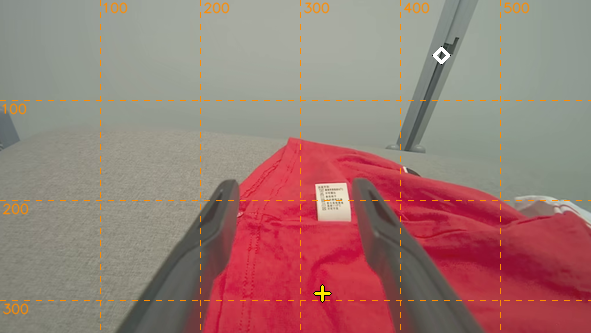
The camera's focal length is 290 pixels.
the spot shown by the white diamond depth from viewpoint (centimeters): 62.1
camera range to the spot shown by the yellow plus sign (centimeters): 18.3
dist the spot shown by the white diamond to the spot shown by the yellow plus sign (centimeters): 62.7
